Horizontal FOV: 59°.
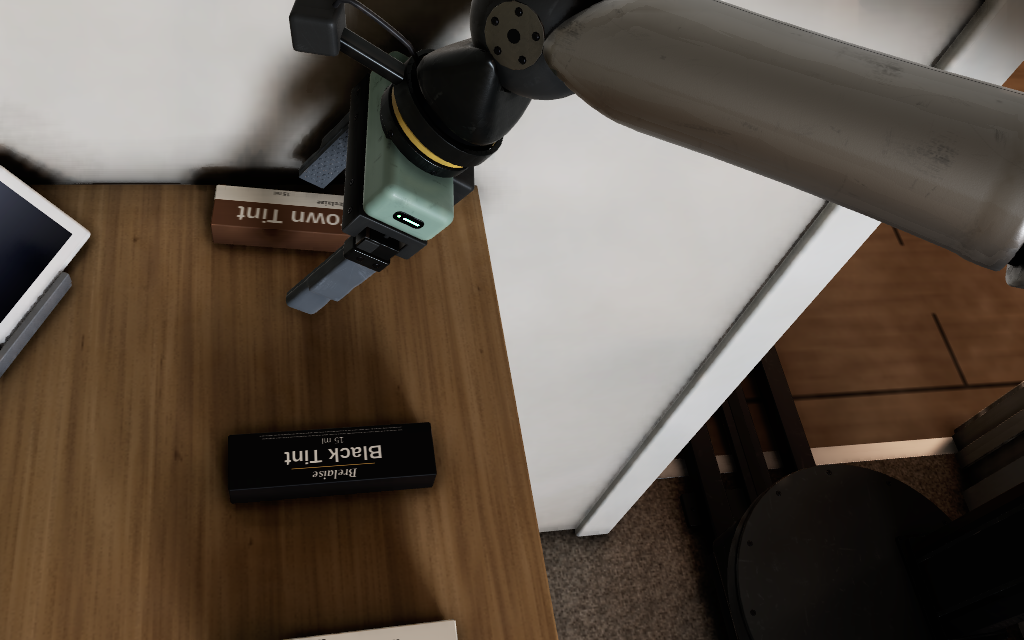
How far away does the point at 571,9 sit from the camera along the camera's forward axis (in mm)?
425

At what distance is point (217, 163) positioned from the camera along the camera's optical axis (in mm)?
636

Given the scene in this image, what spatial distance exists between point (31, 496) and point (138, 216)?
0.668 ft

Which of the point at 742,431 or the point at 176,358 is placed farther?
the point at 742,431

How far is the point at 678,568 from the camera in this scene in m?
1.535

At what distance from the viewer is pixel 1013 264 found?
39.4 centimetres

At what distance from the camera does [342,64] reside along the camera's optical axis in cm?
57.6

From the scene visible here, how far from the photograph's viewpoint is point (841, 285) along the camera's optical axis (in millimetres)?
1943

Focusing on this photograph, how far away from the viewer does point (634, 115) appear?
431mm

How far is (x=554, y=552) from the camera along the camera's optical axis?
1.507m

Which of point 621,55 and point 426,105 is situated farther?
point 426,105

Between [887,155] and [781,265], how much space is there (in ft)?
1.652

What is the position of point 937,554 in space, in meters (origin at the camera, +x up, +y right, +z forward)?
(-0.335, 0.608, 1.298)

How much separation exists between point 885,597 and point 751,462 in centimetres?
36.8

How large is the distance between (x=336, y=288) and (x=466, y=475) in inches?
5.59

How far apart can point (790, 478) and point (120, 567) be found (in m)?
1.103

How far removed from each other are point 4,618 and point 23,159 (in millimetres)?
297

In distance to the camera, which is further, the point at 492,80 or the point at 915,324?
the point at 915,324

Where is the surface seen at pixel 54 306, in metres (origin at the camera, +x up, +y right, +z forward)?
(0.009, -0.289, 0.573)

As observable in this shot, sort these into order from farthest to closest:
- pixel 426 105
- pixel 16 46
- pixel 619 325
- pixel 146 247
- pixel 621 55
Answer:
1. pixel 619 325
2. pixel 146 247
3. pixel 16 46
4. pixel 426 105
5. pixel 621 55

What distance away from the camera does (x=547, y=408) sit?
108.8 cm

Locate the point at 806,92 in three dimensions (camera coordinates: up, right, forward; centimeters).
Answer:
(9.8, 12.7, 39.1)

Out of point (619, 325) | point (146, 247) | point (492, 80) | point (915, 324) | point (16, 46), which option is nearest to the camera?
point (492, 80)
